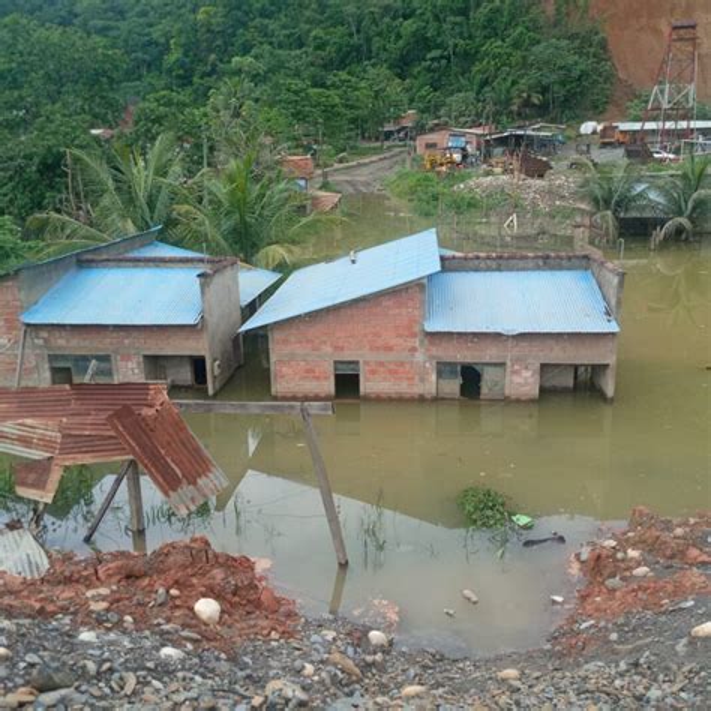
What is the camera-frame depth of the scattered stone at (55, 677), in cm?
600.4
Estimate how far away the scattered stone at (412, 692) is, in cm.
718.0
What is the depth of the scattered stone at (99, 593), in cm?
854.7
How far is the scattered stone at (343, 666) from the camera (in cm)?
760.5
